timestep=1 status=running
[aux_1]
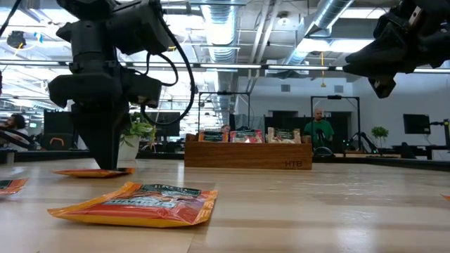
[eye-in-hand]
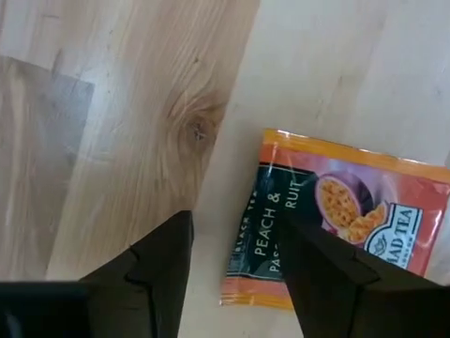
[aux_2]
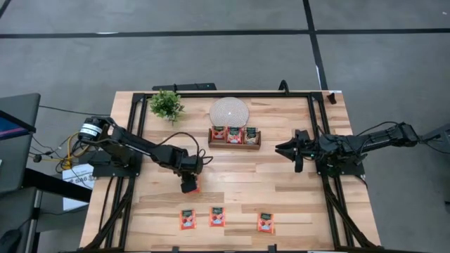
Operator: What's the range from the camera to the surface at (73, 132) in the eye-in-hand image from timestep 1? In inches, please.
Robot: 3.5 inches
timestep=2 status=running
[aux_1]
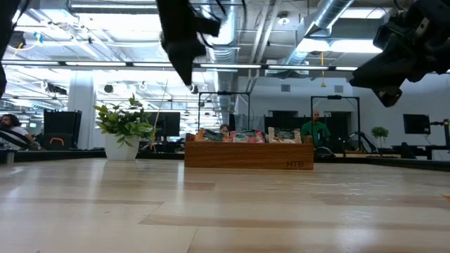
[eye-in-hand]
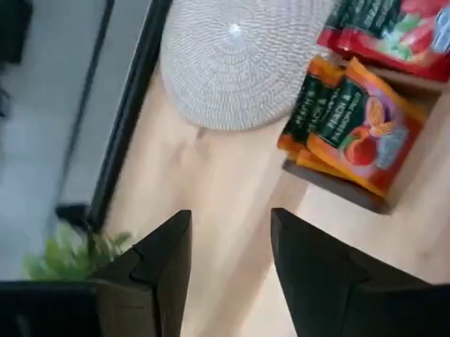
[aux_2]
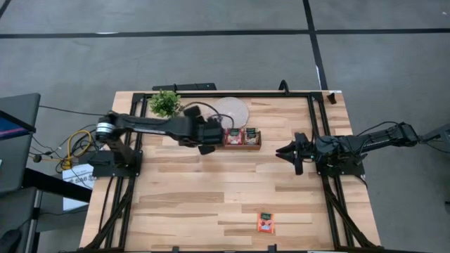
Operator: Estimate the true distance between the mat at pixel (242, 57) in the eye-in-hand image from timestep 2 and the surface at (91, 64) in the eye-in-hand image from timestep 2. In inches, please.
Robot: 67.3 inches
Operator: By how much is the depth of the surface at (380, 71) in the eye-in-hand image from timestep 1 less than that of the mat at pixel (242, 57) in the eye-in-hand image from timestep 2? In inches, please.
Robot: 7.6 inches
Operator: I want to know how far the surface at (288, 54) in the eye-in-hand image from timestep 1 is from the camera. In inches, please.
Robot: 3.8 inches
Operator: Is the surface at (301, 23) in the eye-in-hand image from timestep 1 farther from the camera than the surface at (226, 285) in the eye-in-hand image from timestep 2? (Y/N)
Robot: N
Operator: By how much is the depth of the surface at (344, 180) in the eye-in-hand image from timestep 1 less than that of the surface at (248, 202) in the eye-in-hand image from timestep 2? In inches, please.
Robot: 7.7 inches
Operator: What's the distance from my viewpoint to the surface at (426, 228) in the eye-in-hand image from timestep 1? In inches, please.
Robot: 4.3 inches
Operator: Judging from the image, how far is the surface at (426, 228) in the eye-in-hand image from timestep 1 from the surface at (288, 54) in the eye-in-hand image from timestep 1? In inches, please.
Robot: 3.0 inches
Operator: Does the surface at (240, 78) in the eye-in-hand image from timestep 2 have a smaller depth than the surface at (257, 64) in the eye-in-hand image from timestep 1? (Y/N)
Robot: N
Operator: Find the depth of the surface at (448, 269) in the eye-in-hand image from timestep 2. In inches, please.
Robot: 8.6 inches
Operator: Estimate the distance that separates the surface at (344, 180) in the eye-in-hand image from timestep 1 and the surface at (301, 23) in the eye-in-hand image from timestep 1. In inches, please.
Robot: 2.0 inches
